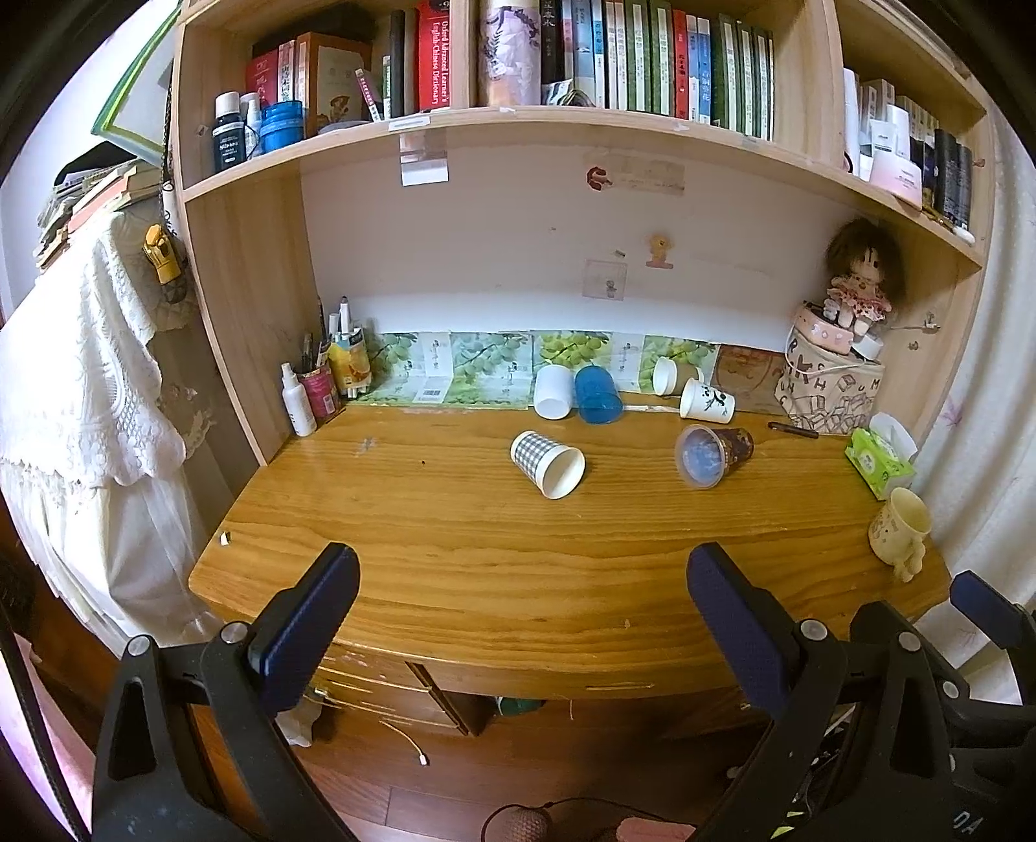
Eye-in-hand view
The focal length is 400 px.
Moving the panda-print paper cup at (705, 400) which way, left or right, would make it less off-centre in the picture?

Left

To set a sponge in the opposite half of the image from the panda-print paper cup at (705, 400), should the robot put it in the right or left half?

Left

